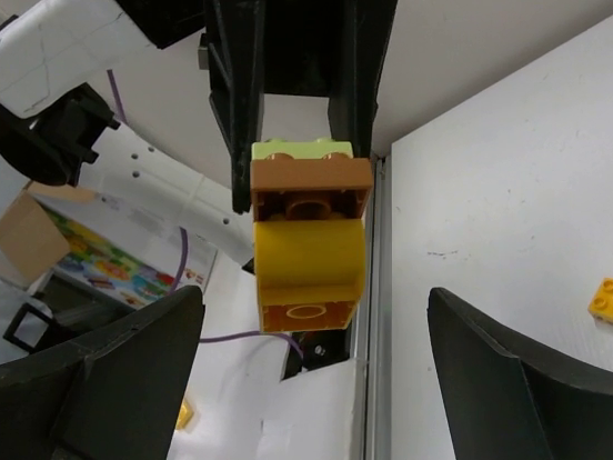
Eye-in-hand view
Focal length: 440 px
Query: How far apart are the fingertips and the yellow lego at 308,267?
Result: Approximately 2.9cm
